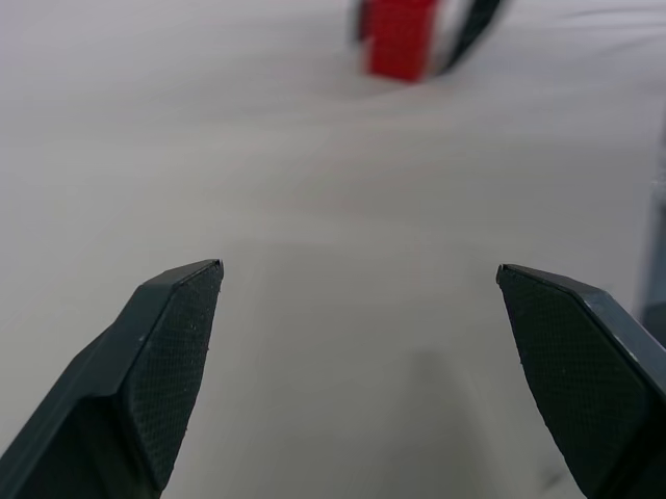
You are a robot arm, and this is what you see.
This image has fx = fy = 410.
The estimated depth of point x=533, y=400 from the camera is 3 in.
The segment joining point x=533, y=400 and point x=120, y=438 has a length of 3 in.
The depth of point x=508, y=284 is 4 in.
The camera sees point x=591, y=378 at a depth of 3 in.
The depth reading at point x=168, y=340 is 3 in.
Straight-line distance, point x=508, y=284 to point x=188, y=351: 3 in.
